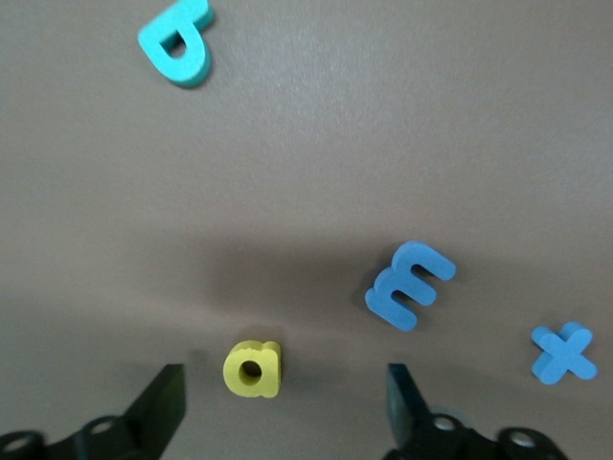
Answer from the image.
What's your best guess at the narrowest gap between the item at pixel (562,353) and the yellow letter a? roughly 11 cm
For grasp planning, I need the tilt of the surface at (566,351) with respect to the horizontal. roughly 4 deg
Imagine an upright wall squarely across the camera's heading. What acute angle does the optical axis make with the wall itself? roughly 8 deg
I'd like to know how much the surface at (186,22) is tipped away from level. roughly 7 deg
